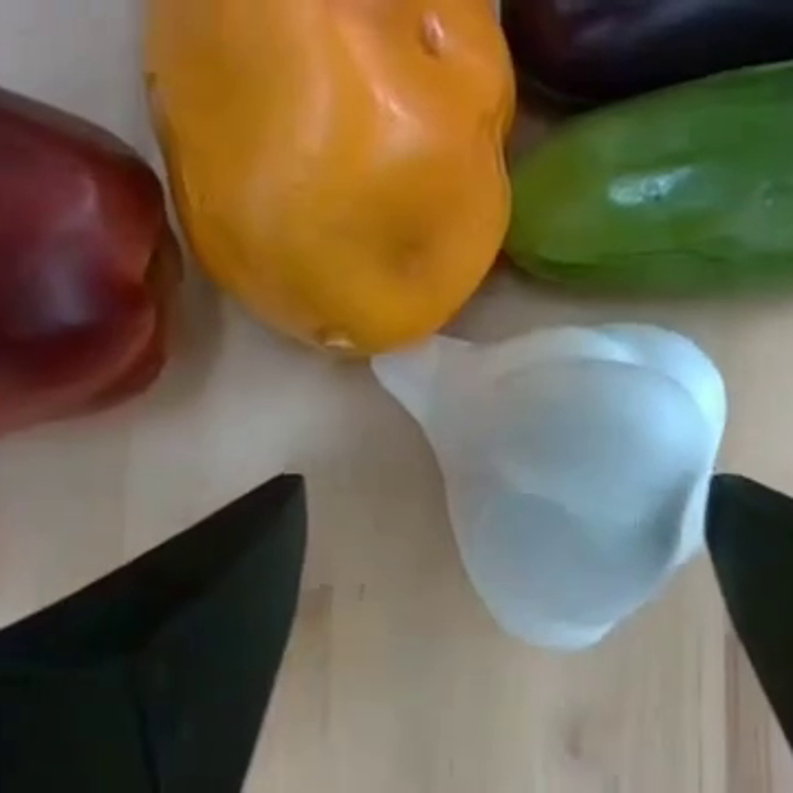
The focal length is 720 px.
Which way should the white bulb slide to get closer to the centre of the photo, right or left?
Left.
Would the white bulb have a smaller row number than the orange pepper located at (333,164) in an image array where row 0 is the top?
No.
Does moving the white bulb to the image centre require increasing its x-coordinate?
No.
